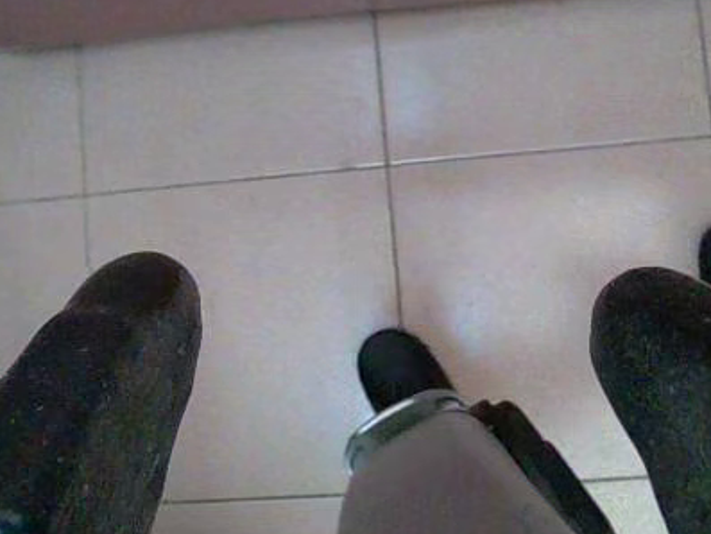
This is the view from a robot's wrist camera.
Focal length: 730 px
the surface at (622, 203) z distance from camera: 625 mm
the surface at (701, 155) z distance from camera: 620 mm
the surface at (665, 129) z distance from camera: 623 mm
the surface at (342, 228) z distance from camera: 648 mm
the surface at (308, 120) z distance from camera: 650 mm
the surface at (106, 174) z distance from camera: 670 mm
